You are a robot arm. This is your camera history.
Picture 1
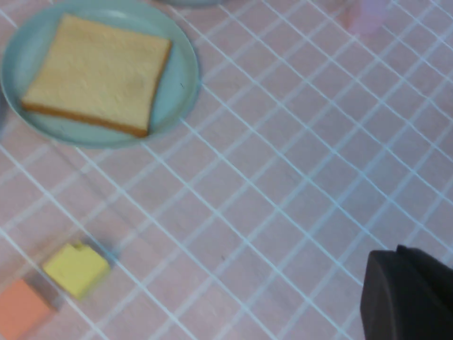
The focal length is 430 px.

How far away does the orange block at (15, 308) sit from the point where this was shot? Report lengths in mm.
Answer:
323 millimeters
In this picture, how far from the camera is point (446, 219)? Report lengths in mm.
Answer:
495 millimeters
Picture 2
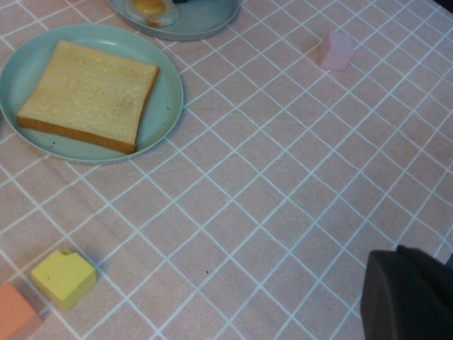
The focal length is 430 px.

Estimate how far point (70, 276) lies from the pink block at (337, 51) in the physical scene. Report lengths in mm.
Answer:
475 millimeters
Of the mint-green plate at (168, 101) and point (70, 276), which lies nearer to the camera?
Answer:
point (70, 276)
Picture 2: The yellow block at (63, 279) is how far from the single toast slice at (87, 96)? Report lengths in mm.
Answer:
207 millimeters
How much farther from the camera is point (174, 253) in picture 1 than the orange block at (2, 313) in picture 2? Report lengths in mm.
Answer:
79 millimeters
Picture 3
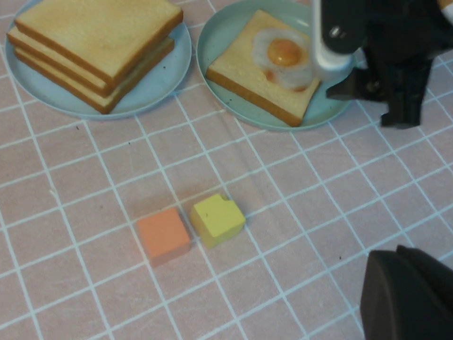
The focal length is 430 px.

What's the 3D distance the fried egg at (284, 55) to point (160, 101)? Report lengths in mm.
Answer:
152 millimeters
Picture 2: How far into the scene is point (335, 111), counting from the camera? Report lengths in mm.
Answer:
621 millimeters
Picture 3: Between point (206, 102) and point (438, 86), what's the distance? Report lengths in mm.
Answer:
333 millimeters
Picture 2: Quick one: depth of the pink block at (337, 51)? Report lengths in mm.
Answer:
625 millimeters
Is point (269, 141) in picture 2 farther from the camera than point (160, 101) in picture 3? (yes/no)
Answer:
yes
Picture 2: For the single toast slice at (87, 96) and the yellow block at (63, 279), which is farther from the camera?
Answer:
the single toast slice
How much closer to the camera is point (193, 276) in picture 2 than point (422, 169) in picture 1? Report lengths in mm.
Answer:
98 millimeters
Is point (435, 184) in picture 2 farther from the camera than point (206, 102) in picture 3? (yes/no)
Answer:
yes
